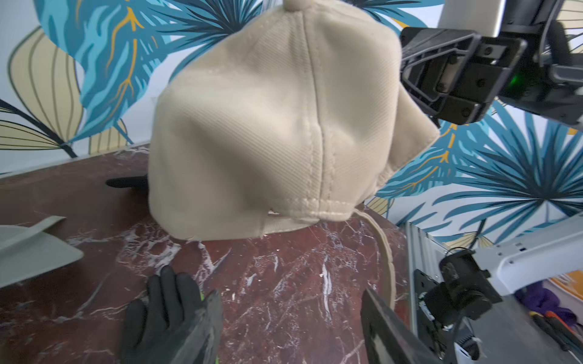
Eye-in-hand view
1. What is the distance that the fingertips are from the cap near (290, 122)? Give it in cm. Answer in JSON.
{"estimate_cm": 7.6}
